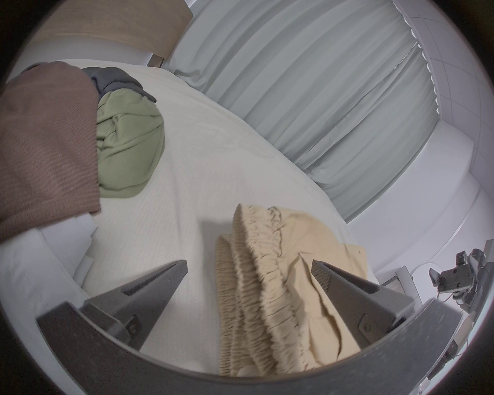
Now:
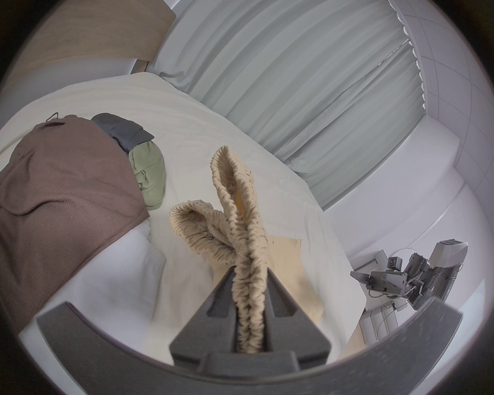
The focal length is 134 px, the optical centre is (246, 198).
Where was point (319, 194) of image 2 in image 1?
[340, 206]
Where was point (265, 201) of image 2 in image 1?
[303, 208]
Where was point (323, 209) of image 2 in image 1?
[346, 222]
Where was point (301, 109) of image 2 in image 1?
[322, 113]
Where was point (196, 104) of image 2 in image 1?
[213, 103]
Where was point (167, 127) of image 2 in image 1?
[177, 106]
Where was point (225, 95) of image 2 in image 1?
[243, 96]
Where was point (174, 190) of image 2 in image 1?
[173, 172]
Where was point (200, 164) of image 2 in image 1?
[218, 148]
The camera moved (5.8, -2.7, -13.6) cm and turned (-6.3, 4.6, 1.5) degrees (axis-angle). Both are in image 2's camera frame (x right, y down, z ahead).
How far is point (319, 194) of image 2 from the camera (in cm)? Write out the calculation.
Match in image 1: (340, 206)
Lens distortion: too large to triangulate
Depth by eye ≈ 180.3 cm
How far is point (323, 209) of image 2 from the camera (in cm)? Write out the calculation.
Match in image 1: (346, 222)
Lens distortion: too large to triangulate
Depth by eye ≈ 202.8 cm
